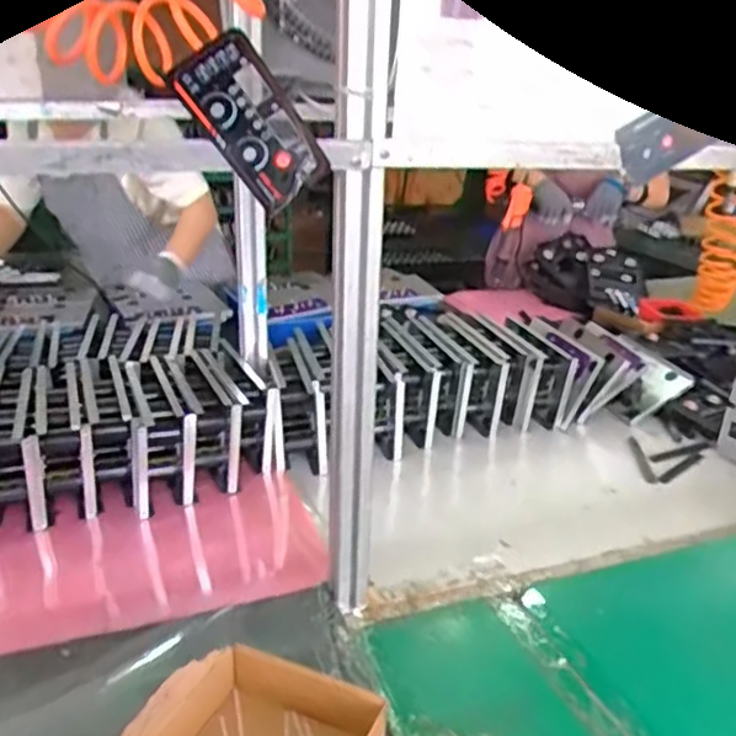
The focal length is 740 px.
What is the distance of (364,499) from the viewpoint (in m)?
0.843

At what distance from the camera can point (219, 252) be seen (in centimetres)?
179.0

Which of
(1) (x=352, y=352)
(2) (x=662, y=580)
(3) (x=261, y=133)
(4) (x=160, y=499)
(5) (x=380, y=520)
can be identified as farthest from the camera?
(5) (x=380, y=520)

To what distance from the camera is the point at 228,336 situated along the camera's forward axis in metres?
1.323

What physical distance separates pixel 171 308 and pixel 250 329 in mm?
480

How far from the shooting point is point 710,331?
5.397 feet

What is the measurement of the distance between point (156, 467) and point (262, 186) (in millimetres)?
538

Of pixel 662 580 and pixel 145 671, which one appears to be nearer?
pixel 145 671

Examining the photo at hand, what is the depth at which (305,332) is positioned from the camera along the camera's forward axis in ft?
4.426

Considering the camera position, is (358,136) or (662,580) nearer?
(358,136)

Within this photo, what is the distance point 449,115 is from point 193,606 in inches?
26.67

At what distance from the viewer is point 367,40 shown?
0.668 m

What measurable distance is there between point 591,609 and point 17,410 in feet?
2.656

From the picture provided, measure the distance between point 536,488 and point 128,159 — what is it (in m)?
0.922

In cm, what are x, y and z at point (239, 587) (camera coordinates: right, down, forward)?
(-17.5, 30.0, 100.6)

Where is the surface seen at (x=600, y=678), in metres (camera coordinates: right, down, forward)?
(0.254, 0.340, 0.807)

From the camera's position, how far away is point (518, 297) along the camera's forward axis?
2068 mm

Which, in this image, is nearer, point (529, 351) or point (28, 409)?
point (28, 409)

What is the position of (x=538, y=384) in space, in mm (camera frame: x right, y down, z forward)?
(309, 30, 1338)

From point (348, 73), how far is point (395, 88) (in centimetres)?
4.5

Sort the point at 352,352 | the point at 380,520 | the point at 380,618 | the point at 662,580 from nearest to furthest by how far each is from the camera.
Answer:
the point at 352,352
the point at 380,618
the point at 662,580
the point at 380,520

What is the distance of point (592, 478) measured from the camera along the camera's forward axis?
1.264 m

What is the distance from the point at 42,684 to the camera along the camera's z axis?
81.6cm
